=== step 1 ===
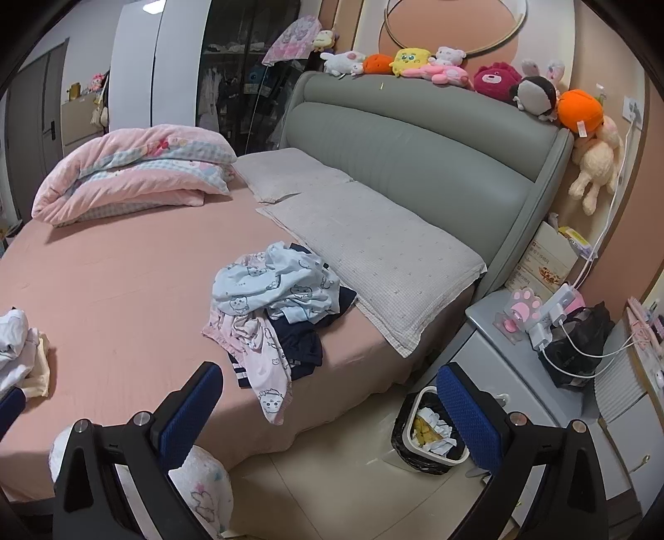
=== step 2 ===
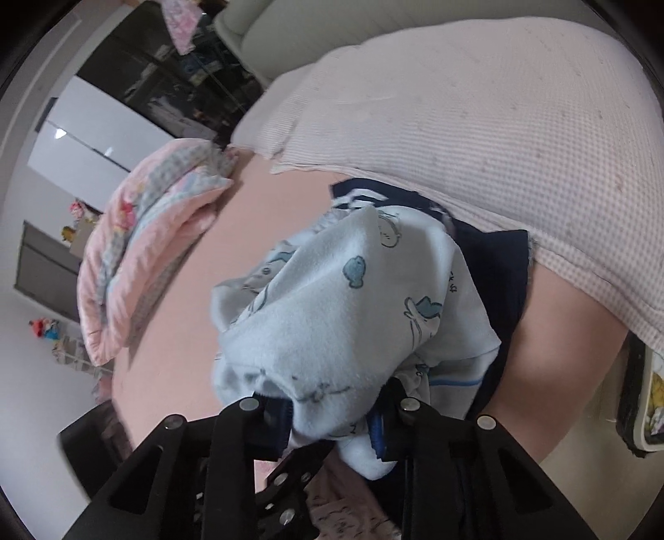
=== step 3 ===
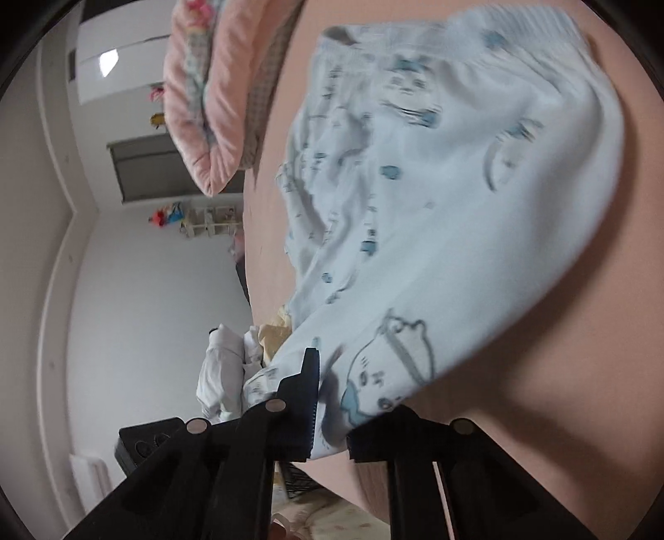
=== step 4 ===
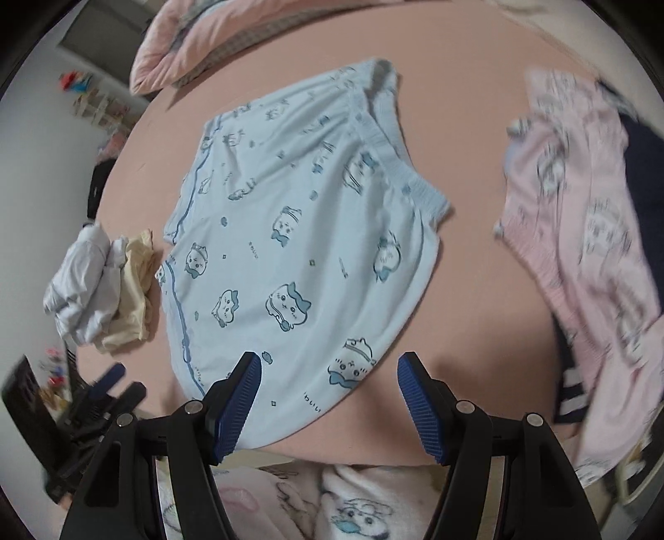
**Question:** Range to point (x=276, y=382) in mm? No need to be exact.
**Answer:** 202

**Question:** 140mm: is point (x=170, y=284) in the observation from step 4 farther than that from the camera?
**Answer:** yep

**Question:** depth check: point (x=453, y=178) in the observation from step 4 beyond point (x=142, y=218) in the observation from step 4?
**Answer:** nope

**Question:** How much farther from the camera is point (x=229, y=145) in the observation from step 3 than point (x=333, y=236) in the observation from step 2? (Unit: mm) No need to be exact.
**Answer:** 533

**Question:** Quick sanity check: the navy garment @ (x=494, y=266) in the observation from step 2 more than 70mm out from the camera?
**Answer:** yep

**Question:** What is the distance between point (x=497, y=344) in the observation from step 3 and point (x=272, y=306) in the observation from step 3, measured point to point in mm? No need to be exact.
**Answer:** 557

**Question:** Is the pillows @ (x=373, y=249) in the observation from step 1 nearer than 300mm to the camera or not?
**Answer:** nope

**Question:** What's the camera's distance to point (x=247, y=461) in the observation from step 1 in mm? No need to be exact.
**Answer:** 595

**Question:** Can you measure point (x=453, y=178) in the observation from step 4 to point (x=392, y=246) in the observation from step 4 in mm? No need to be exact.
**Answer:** 82

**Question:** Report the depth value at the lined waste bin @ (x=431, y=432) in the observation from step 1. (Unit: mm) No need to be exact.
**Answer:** 580

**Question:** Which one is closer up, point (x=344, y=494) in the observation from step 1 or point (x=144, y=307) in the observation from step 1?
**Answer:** point (x=144, y=307) in the observation from step 1

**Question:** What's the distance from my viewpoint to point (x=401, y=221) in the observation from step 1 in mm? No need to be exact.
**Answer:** 764

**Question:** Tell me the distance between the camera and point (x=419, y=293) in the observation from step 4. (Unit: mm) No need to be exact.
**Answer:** 173

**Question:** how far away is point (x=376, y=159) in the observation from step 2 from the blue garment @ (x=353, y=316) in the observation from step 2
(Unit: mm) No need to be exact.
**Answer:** 261

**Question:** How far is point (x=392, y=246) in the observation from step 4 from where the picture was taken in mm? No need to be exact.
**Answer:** 183

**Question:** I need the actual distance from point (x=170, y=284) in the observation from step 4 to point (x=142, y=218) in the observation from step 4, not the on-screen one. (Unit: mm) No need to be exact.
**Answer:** 263

